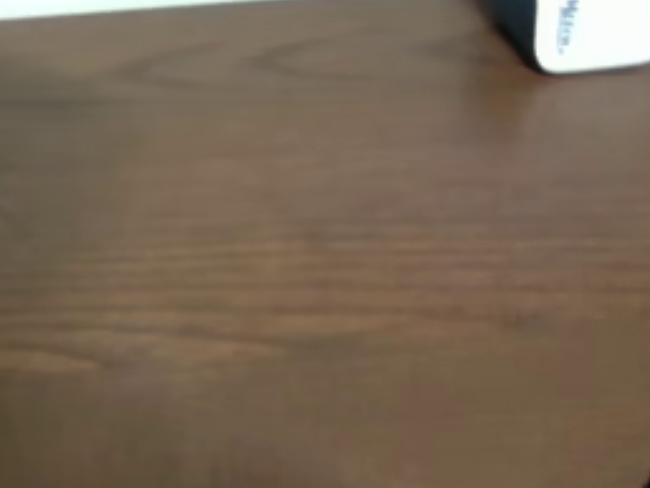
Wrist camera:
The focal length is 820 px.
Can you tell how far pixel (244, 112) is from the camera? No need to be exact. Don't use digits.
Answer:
eighteen inches
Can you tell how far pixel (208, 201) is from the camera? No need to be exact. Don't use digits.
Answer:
sixteen inches
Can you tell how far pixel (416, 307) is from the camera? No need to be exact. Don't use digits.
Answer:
fourteen inches
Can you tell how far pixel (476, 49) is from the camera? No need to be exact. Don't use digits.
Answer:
twenty-one inches
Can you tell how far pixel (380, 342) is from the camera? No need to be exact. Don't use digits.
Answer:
thirteen inches
